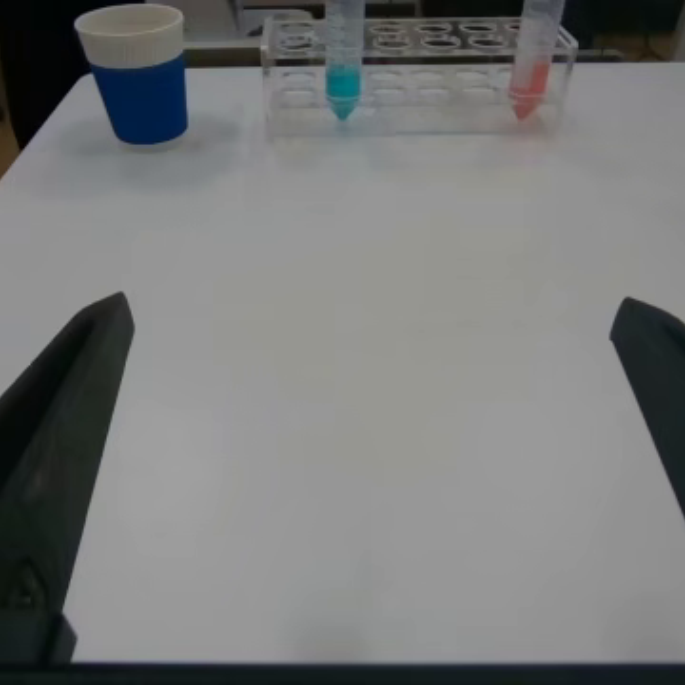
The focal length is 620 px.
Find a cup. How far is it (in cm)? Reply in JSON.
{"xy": [130, 35], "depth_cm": 41.2}
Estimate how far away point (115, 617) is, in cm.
22.4
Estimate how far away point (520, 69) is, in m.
0.471
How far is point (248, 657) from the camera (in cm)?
21.4
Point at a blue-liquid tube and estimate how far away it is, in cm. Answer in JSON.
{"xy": [341, 67], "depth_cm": 46.6}
